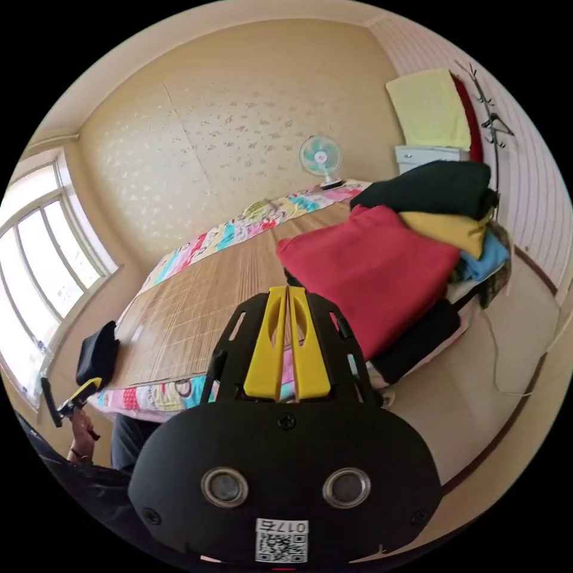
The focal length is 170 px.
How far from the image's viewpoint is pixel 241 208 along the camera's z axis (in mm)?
1698

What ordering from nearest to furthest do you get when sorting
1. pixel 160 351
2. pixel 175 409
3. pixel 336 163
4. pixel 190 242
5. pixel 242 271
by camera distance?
pixel 175 409
pixel 160 351
pixel 242 271
pixel 336 163
pixel 190 242

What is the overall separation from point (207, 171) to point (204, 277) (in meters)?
1.347

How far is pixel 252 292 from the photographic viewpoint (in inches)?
23.44

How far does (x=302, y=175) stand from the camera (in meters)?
1.589

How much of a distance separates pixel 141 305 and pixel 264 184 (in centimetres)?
164.2

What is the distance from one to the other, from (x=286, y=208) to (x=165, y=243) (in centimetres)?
155.9

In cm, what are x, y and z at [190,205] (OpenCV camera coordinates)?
(-106.7, -96.0, 155.0)

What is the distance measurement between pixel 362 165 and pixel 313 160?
2.394 ft

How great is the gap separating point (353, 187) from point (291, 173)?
0.753 metres

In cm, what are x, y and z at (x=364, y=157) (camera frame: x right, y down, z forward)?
(92.9, -155.9, 144.6)

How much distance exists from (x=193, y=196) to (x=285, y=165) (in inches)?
41.98

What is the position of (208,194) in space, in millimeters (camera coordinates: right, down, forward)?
(-849, -1058, 1527)

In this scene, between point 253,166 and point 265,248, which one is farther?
point 253,166

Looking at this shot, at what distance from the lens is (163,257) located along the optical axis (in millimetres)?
1771

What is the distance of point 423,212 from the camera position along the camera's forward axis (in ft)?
0.895

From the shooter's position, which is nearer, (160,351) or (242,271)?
(160,351)

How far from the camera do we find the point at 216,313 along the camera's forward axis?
58.0 centimetres

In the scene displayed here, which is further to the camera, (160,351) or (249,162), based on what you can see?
(249,162)

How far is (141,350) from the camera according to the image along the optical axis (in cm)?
57.3

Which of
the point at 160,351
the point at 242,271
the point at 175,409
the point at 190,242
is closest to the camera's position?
the point at 175,409

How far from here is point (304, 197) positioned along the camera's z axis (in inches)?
56.15

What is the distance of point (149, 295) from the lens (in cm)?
103.8
